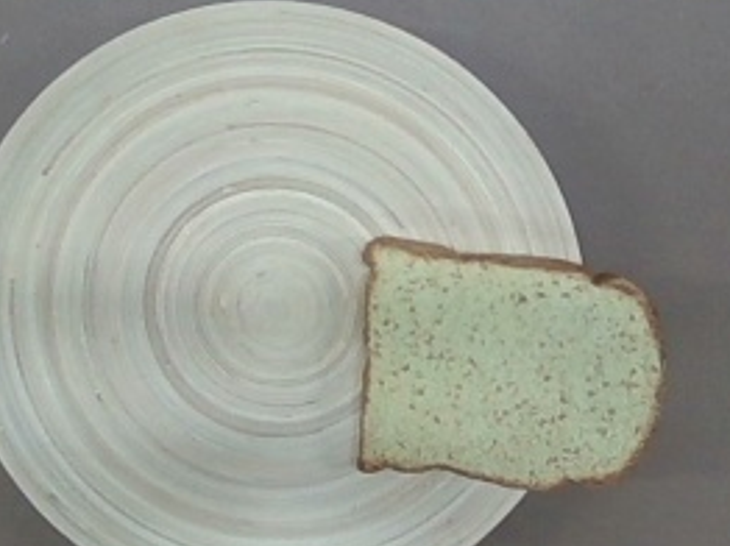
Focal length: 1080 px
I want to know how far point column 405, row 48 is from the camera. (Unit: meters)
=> 0.486 meters
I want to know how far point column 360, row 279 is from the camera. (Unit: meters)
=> 0.538 meters
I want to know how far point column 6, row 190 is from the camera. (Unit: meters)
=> 0.502 meters
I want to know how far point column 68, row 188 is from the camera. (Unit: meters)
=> 0.512 meters
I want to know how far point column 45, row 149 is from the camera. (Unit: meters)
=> 0.501 meters
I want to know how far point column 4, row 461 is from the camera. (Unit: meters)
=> 0.524 meters
